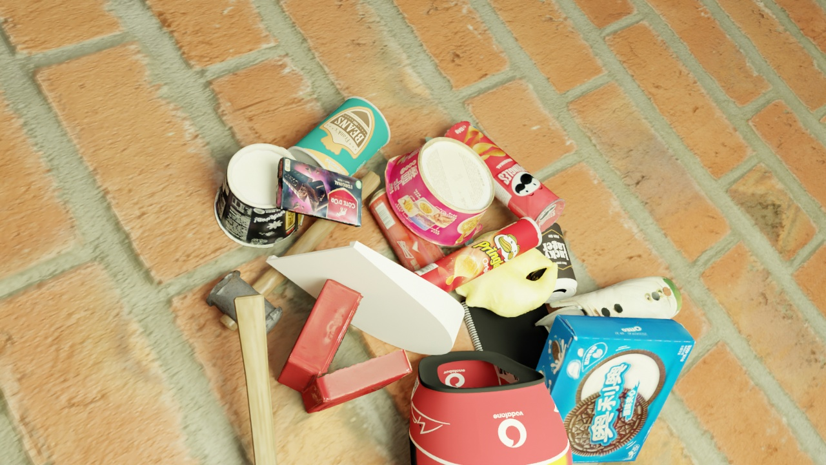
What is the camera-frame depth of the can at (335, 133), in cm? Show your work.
Edges: (303, 162), (373, 104)
Physical size parallel to the image plane ~ 14.5 cm
Apparent size = sqrt((373 - 303)**2 + (162 - 104)**2) = 91 px
Focal length ~ 590 px
Depth = focal length * physical size / apparent size = 590 * 14.5 / 91 = 94.0 cm
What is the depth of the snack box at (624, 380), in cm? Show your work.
Edges: (535, 367), (683, 366)
Physical size parallel to the image plane ~ 21.3 cm
Apparent size = sqrt((683 - 535)**2 + (367 - 366)**2) = 148 px
Depth = focal length * physical size / apparent size = 590 * 21.3 / 148 = 84.9 cm
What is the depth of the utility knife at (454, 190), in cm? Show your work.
Edges: (438, 137), (461, 243)
Physical size parallel to the image plane ~ 18.4 cm
Apparent size = sqrt((461 - 438)**2 + (243 - 137)**2) = 108 px
Depth = focal length * physical size / apparent size = 590 * 18.4 / 108 = 100.5 cm
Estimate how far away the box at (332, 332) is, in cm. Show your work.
Edges: (326, 279), (402, 377)
Physical size parallel to the image plane ~ 16.5 cm
Apparent size = sqrt((402 - 326)**2 + (377 - 279)**2) = 124 px
Depth = focal length * physical size / apparent size = 590 * 16.5 / 124 = 78.5 cm
